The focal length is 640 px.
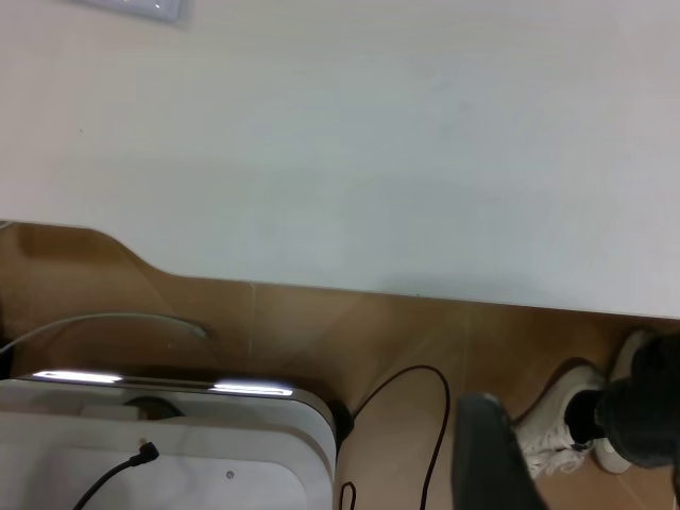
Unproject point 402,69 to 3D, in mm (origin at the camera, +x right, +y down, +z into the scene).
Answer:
(43, -121, 412)

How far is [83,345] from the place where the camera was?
43.09 inches

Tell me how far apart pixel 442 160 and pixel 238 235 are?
5.48 inches

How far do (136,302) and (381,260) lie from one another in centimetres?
77.5

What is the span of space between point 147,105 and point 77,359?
0.794m

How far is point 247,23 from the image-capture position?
1.355 feet

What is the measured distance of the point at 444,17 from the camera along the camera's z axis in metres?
0.411

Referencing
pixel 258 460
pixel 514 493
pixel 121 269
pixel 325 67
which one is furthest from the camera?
pixel 121 269

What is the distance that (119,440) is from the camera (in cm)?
65.7

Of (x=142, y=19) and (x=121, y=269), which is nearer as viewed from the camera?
(x=142, y=19)

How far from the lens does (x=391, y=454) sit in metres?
1.116

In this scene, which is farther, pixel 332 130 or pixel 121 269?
pixel 121 269

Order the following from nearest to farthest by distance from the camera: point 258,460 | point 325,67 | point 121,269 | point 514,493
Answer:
point 514,493, point 325,67, point 258,460, point 121,269

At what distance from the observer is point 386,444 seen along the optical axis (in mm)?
1116

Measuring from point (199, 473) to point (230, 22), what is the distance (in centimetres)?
44.0

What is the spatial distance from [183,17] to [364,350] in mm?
775

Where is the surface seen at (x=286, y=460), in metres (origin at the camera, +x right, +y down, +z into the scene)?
(-0.049, 0.206, 0.666)

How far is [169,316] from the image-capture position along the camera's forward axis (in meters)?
1.101

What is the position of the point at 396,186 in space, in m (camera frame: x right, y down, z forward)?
(0.040, -0.048, 0.414)

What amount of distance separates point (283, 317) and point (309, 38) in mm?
734

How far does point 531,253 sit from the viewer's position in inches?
16.34

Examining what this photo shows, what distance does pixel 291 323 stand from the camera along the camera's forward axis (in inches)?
43.46

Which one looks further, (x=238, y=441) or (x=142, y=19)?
(x=238, y=441)
